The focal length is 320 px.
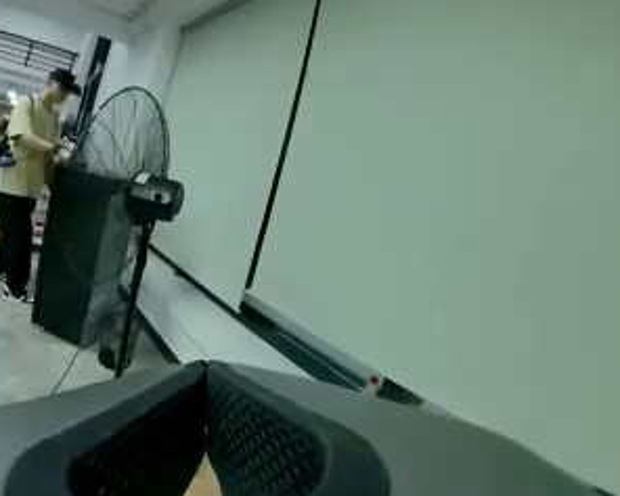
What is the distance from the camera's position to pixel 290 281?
152.8cm

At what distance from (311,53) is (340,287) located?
47.10 inches

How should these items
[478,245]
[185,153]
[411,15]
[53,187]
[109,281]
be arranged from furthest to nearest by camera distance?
[185,153], [109,281], [53,187], [411,15], [478,245]

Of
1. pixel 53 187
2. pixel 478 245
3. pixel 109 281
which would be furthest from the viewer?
pixel 109 281

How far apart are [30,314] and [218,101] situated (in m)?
1.995

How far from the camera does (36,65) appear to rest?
468.0 centimetres

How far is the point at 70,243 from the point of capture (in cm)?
141.8

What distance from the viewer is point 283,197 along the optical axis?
158.6 centimetres

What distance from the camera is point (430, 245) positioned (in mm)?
1155

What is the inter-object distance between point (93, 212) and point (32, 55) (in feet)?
23.662

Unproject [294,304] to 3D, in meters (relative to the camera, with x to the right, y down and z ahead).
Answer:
(-0.068, 0.265, 1.501)

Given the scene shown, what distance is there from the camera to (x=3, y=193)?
1.338 meters

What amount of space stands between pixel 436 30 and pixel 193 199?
1742mm

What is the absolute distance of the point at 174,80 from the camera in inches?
96.86

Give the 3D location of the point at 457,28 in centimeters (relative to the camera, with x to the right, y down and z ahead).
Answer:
(62.6, -81.7, 108.2)

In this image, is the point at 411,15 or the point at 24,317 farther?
the point at 24,317

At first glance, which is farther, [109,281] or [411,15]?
[109,281]

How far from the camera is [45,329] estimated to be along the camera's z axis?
1481 mm

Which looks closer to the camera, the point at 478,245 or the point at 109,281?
the point at 478,245

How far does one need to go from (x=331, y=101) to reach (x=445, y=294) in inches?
37.94

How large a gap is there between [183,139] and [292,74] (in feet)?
3.716

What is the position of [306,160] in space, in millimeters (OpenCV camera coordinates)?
(-5, -422, 1515)

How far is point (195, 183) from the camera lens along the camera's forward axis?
208.6cm
